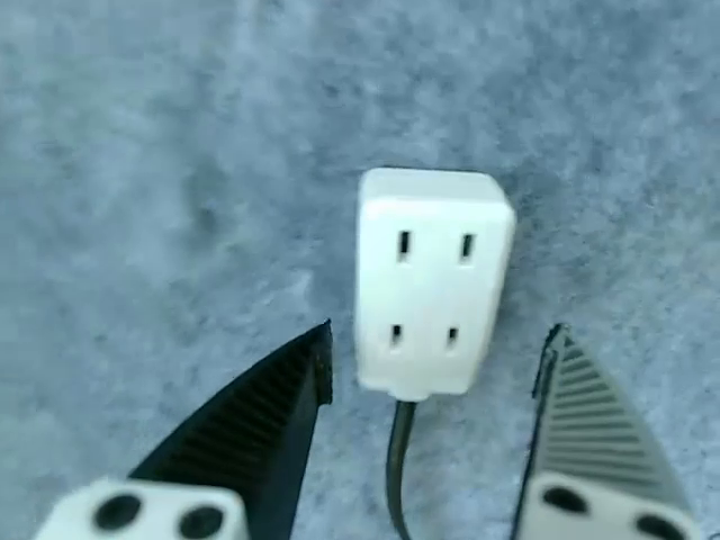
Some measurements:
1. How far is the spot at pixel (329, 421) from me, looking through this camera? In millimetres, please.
148 mm
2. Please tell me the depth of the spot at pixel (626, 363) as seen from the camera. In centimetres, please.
15.0 cm
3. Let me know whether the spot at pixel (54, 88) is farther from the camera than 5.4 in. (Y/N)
N
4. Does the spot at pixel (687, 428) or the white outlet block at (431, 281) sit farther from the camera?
The spot at pixel (687, 428)
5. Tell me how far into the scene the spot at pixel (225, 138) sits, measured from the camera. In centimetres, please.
9.9 cm
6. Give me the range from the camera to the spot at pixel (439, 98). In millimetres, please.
100 mm
